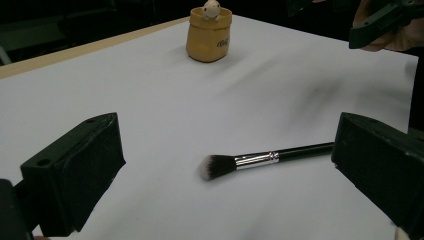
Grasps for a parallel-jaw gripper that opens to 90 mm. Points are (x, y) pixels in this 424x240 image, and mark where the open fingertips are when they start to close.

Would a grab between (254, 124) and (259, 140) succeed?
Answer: No

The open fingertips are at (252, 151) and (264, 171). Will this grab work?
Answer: Yes

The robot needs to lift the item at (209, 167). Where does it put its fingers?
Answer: [[263, 147], [279, 172]]

